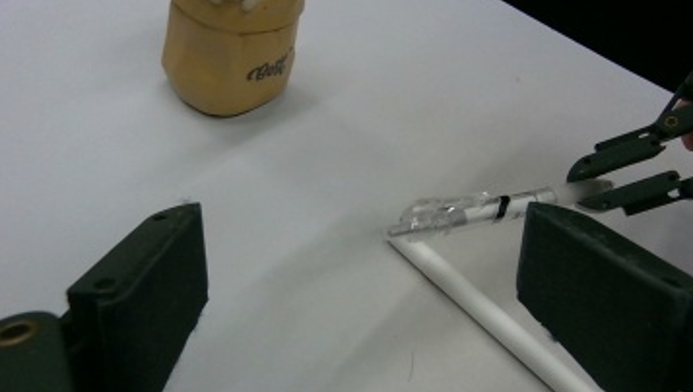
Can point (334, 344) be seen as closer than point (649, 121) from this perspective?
Yes

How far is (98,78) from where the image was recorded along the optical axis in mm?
266

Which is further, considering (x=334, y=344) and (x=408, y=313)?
(x=408, y=313)

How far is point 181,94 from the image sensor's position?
259 mm

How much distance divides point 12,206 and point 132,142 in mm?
68

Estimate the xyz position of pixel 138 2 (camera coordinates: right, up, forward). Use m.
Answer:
(-0.170, 0.158, 0.335)

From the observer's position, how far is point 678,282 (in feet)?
0.220

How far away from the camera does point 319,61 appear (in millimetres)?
341

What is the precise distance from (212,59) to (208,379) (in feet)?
0.553

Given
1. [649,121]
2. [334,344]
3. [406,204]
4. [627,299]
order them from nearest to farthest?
[627,299] < [334,344] < [406,204] < [649,121]

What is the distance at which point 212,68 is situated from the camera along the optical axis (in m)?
0.241

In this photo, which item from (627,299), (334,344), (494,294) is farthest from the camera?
(494,294)

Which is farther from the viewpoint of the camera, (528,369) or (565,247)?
(528,369)

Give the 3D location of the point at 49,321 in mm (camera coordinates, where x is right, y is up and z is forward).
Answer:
(-45, -19, 62)

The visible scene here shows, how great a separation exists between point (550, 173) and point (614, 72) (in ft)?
0.768

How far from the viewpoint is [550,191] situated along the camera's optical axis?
20.3cm

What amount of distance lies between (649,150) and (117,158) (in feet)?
0.872

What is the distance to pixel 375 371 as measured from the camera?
0.614 feet

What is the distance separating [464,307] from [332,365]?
0.075m

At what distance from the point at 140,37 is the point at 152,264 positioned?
0.293 m

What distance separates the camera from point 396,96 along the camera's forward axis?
0.334 m

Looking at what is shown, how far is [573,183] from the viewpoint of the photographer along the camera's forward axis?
0.212 metres

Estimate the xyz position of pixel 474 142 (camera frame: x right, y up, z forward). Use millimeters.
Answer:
(95, 40, 319)
